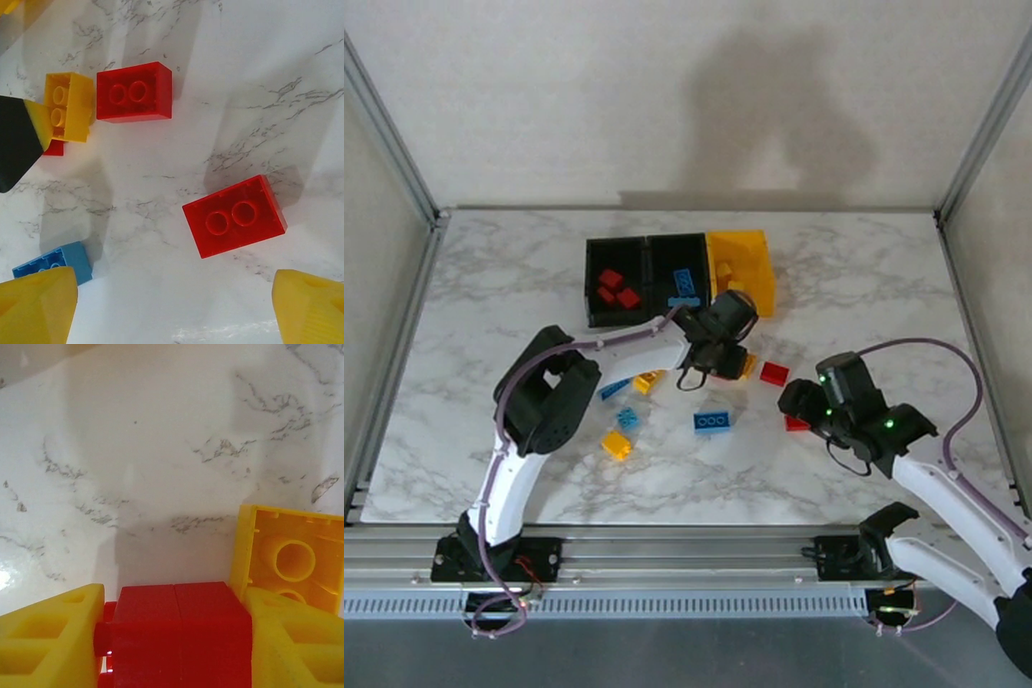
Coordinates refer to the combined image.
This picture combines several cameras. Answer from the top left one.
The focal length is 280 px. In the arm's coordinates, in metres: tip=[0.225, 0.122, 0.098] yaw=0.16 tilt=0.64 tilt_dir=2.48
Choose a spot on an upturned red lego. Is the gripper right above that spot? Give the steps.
Upturned red lego: at (234, 215)
Spot straight below the gripper: (230, 244)
Offset right in the picture ≈ 0.003 m
Offset up in the picture ≈ 0.016 m
Picture right, in the arm's axes = (cos(yaw), sin(yaw)) = (cos(0.16), sin(0.16)) = (0.987, 0.159)
Picture up, in the arm's axes = (-sin(yaw), cos(yaw)) = (-0.159, 0.987)
Move = offset right · picture right + offset up · picture up = 0.003 · (0.987, 0.159) + 0.016 · (-0.159, 0.987) = (0.000, 0.016) m
Target = tip + move = (0.225, 0.122) + (0.000, 0.016) = (0.225, 0.138) m
Distance to move = √(0.000² + 0.016²) = 0.016 m
Lined up (within 0.02 m)? 0.016 < 0.02, so yes
